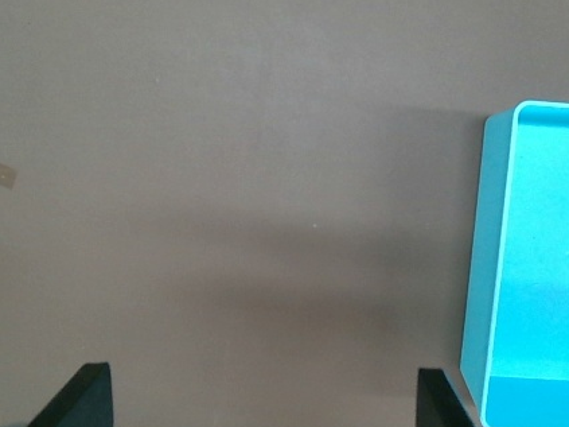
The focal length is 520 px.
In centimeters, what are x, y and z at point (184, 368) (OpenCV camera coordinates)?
(-11.4, 17.8, 61.3)

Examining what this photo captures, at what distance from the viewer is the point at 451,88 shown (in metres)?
0.56

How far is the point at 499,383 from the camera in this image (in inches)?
23.23

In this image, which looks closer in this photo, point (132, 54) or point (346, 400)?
point (132, 54)

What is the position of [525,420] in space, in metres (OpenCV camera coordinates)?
(0.241, 0.207, 0.518)

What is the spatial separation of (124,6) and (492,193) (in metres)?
0.43

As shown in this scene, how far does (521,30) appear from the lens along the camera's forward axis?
54.5 cm

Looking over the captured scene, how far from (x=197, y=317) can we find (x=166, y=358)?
0.06m

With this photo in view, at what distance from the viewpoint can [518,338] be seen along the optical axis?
0.59 metres

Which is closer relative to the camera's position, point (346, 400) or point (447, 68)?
point (447, 68)

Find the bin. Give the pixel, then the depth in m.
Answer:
(475,271), 0.561 m

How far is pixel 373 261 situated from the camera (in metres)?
0.59

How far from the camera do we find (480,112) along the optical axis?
0.56 metres

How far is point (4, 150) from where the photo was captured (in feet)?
1.91

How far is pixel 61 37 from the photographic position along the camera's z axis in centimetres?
56.3

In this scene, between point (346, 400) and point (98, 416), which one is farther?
point (346, 400)

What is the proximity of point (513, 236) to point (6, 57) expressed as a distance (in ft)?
1.95

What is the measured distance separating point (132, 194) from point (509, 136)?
0.40 m
